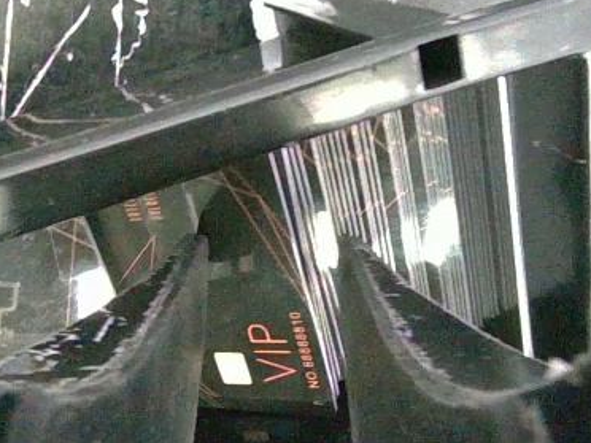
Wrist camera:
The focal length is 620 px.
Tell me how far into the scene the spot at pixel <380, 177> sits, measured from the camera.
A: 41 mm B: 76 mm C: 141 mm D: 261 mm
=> C
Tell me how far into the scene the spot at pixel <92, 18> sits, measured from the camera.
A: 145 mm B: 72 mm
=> A
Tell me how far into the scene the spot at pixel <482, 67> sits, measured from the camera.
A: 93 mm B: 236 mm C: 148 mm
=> A
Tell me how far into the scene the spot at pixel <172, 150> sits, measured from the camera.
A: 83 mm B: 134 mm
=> A
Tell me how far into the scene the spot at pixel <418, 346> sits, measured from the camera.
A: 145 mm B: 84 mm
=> B
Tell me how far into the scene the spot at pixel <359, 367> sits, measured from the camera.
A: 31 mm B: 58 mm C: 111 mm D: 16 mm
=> C
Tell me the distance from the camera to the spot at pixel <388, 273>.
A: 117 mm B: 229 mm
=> A
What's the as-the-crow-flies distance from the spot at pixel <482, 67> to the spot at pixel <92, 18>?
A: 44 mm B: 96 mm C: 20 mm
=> B
